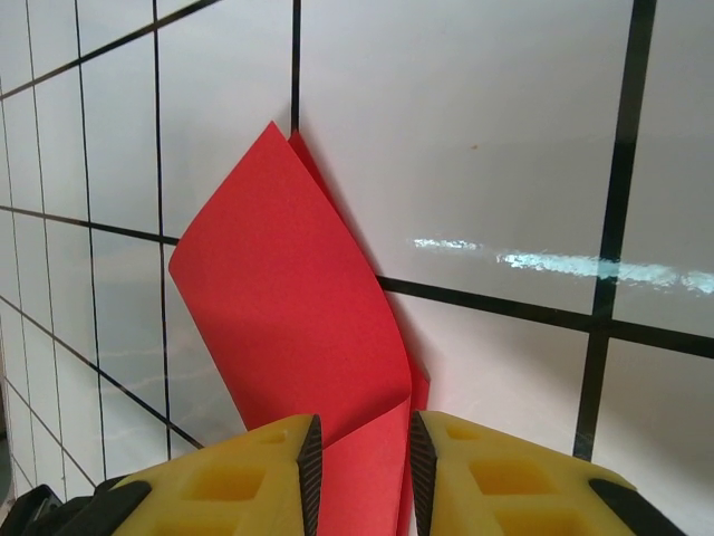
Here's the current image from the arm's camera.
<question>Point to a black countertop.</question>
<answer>No black countertop in view.</answer>
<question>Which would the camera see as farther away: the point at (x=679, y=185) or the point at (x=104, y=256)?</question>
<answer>The point at (x=104, y=256).</answer>
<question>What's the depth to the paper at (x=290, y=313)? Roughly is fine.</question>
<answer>Roughly 16 cm.</answer>
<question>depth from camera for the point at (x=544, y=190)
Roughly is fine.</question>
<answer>Roughly 10 cm.</answer>
